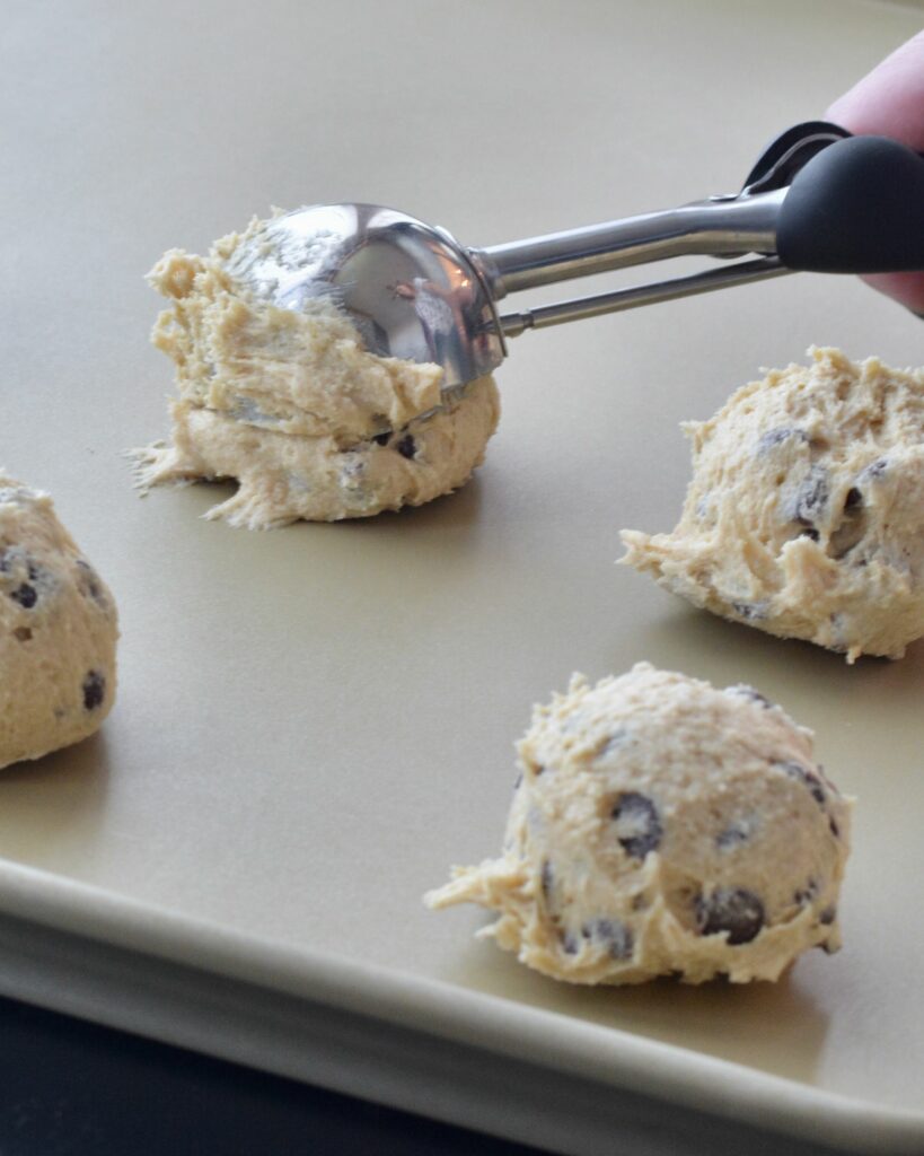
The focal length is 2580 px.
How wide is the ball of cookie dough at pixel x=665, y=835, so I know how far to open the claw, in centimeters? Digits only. 4.2
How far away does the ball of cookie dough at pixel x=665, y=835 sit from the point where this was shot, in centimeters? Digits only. 33.5
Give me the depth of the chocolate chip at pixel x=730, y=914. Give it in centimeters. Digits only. 33.4
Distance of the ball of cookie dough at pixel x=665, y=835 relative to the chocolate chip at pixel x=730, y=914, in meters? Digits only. 0.013
